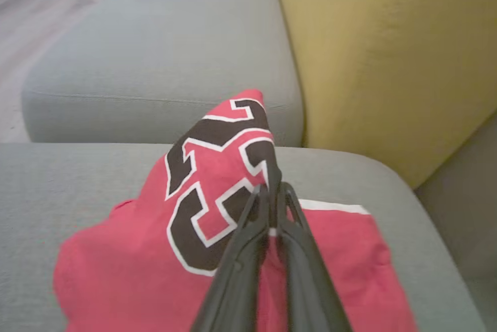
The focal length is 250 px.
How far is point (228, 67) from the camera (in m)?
0.522
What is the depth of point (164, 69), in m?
0.490
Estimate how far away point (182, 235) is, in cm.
11.7
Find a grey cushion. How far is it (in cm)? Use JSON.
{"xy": [179, 43], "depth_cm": 55.3}
